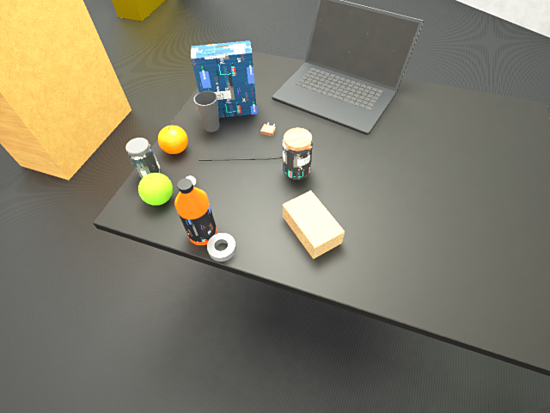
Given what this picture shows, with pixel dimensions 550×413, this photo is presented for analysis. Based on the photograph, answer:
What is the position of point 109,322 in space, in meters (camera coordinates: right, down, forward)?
(-0.655, 0.458, 1.387)

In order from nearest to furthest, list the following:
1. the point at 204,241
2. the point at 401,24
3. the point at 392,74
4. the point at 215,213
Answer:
the point at 204,241 → the point at 215,213 → the point at 401,24 → the point at 392,74

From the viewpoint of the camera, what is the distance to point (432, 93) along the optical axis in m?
1.141

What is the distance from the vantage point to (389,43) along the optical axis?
1.083 metres

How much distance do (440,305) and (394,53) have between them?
767 mm

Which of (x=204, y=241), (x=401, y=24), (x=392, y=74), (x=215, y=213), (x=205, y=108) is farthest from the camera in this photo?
(x=392, y=74)

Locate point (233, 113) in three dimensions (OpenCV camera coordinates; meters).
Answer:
(-0.130, -0.290, 1.089)

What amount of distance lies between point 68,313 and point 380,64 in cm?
149.5

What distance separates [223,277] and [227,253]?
28.54 inches

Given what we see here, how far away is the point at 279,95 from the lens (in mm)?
1137

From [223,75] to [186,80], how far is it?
1475 millimetres

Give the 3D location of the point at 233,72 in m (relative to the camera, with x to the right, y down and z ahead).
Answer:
(-0.116, -0.373, 0.977)

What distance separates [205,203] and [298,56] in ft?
6.616

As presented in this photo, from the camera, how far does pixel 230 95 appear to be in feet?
3.394

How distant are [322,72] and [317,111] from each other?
20.3 centimetres

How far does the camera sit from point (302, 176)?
92.7cm

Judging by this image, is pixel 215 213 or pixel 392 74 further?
pixel 392 74

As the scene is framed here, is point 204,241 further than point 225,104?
No

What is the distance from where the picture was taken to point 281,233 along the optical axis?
2.773 ft

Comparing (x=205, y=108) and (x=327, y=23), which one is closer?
(x=205, y=108)

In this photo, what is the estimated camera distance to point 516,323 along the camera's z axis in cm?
70.8

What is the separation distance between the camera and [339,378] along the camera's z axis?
1.248 meters

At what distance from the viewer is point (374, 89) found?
44.82 inches
